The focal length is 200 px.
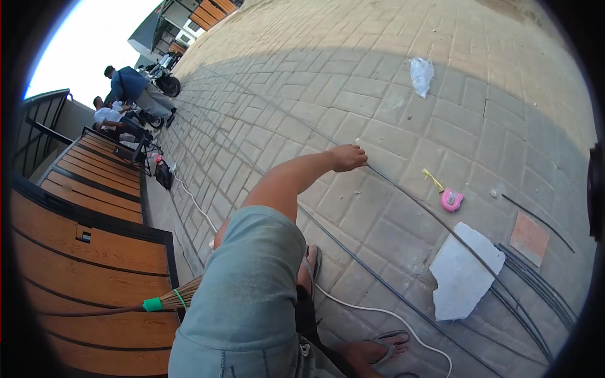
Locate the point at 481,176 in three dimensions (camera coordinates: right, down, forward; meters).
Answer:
(0.576, -0.052, 0.446)

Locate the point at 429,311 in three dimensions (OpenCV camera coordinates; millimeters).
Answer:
(375, 365, 424)

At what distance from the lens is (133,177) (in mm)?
2003

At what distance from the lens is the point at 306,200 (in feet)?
2.487

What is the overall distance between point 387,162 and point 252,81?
4.314ft

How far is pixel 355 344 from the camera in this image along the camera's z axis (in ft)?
1.484

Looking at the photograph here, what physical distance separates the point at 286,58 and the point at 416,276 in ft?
5.119

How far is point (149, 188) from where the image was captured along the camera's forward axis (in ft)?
6.728

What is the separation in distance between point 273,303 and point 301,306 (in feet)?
0.930

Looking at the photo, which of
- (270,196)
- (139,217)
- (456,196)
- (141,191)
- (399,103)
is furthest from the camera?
(141,191)

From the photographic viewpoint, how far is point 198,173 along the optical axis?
1.321 m

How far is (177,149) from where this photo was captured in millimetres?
1914

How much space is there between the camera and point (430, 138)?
0.571 metres

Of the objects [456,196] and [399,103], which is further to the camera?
[399,103]

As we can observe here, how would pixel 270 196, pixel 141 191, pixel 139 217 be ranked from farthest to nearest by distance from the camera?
pixel 141 191 → pixel 139 217 → pixel 270 196

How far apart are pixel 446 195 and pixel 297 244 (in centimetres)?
49.4

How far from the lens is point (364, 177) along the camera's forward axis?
65.6 centimetres

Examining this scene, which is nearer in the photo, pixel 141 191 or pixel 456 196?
pixel 456 196

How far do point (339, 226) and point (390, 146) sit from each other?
1.120ft

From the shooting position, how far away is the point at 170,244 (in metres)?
1.026

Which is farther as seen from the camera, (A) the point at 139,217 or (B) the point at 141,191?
(B) the point at 141,191

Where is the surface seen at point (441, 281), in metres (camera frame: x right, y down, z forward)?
(0.354, 0.236, 0.383)

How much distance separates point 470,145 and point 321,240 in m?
0.653
